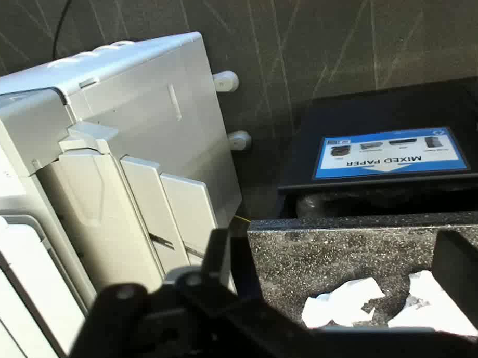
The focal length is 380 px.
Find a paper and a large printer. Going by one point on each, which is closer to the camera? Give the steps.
Paper: at (343, 303), depth ~ 64.4 cm
Large printer: at (134, 129), depth ~ 92.9 cm
Depths: 64.4 < 92.9
Closer to the camera: paper
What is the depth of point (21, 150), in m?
0.656
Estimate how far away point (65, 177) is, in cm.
73.5
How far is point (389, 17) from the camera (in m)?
1.183
